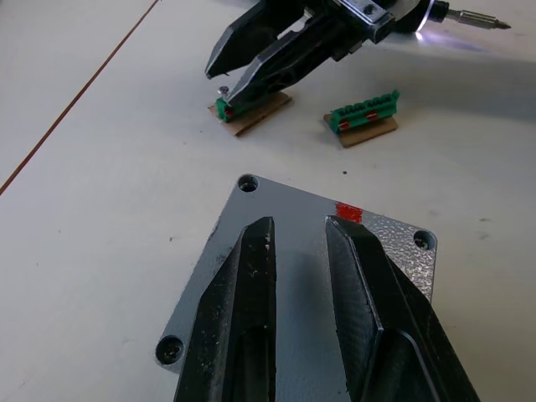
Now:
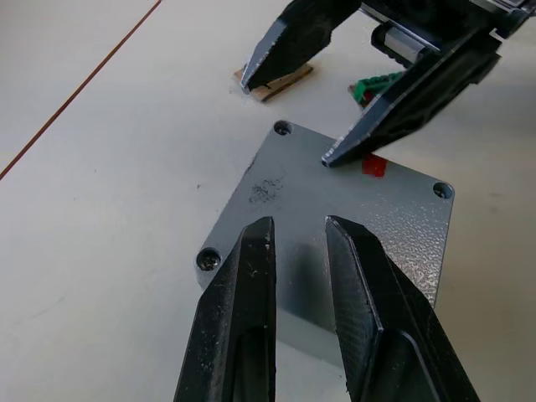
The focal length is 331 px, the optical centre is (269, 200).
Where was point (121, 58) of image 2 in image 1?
[91, 99]
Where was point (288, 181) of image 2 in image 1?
hidden
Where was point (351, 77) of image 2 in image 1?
[325, 108]
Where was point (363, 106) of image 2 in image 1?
[341, 136]
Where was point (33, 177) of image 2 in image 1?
out of view
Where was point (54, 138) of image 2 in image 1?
[20, 190]
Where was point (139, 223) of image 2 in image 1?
[111, 278]
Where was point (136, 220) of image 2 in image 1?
[108, 276]
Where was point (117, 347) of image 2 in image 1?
out of view
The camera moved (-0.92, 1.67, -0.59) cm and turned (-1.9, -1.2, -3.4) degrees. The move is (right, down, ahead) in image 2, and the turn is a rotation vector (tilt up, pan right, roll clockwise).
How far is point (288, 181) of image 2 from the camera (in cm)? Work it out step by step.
Same point in image 1: hidden, so can't triangulate
Estimated depth ≈ 12.3 cm
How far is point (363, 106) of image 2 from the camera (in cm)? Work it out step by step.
Same point in image 1: (341, 136)
Lens distortion: small
With the camera's turn undone = (341, 136) rotated by (1.9, 1.2, 3.4) degrees = (353, 129)
Shift in y = 129 − 106 = 23 px
Pixels from centre = 129 − 200 = -71 px
Depth = (focal length × move down − pixels from centre × move ahead) / shift = (331 × 1.67 − (-71) × (-0.59)) / 23 = (552.77 − 41.89) / 23 = 510.88 / 23 = 22.2 cm
